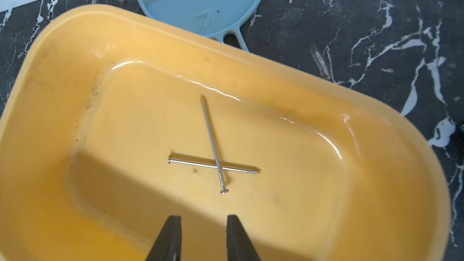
> Quick sanity check: is the box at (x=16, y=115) closer than 6.2cm to the end effector tips?
no
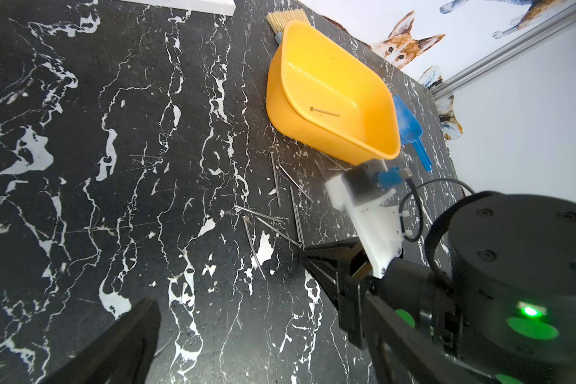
> Quick sanity check: is the single nail at (x=321, y=111) closer than 57cm to the end effector tips?
yes
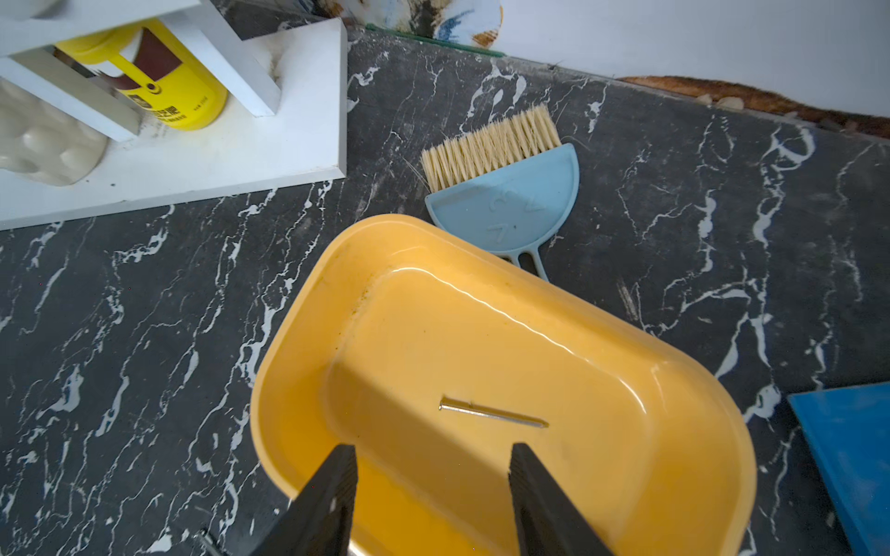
> Quick sanity check: is the yellow bottle at (x=164, y=81) closer than 10cm to the end effector tips?
no
